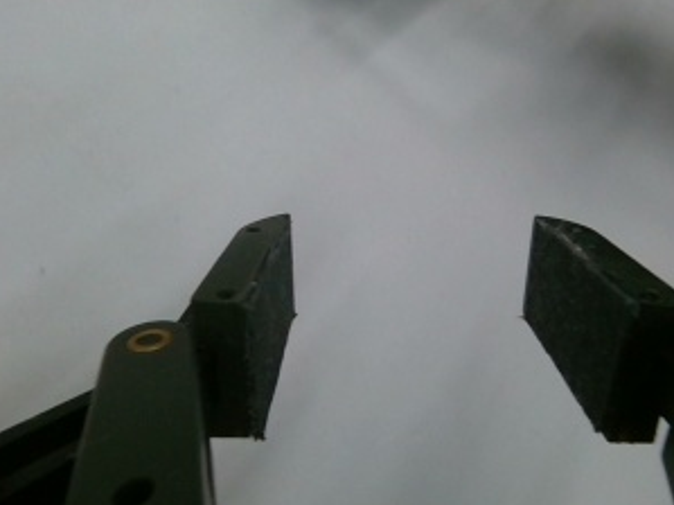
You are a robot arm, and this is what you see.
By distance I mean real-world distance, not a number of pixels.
The distance separating the point at (140,80) and the point at (366,165) is roughly 3.8 inches.
Between the point at (571,5) and the point at (366,165), the nearer to the camera turns out to be the point at (366,165).
The point at (571,5) lies at a distance from the point at (64,52) of about 11.5 inches.
Seen from the camera, the point at (666,30) lies at a depth of 12.7 inches.
